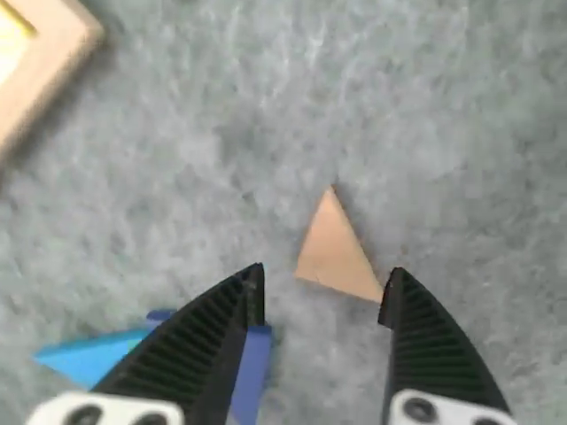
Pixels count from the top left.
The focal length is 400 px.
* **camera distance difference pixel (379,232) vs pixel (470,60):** 0.024 m.
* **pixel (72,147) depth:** 0.127 m.
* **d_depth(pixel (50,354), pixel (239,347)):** 0.049 m.
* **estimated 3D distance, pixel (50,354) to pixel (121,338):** 0.029 m.
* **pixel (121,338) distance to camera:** 0.156 m.
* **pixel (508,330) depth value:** 0.164 m.
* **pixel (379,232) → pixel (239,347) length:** 0.065 m.
